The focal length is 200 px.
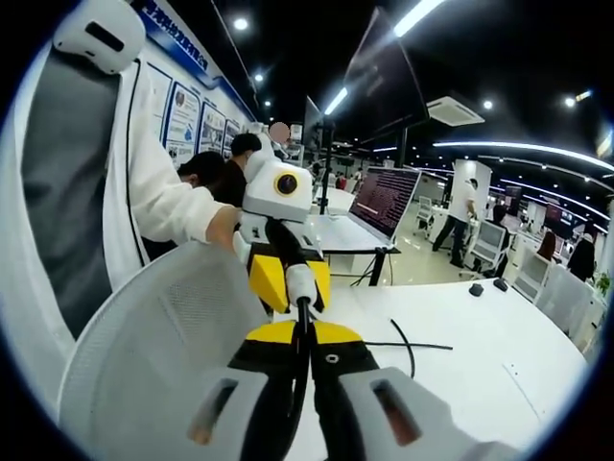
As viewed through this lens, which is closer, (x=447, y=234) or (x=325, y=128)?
(x=325, y=128)

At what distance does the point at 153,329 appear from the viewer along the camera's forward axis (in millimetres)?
154

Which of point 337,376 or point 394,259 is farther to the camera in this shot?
point 394,259

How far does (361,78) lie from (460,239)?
3449 mm

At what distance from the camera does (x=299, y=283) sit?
0.13 meters

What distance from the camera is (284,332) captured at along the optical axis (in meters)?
0.10

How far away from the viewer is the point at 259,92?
3.15 m

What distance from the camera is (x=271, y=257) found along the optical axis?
15.8 cm

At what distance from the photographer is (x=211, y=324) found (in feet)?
0.82

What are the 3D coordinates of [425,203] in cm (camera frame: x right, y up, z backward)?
(277.2, 68.7, -416.0)

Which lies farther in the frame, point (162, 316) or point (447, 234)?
point (447, 234)

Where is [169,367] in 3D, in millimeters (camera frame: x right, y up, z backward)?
(-157, -153, -150)

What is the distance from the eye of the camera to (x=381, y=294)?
579mm

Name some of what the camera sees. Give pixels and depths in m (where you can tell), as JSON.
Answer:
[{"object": "cable", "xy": [304, 318]}, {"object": "gland", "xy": [299, 282], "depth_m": 0.133}]

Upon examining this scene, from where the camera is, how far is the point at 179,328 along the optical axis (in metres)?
0.19

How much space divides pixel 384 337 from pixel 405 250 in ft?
10.97

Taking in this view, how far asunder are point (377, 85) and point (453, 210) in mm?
3476

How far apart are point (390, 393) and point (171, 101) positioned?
7.139ft
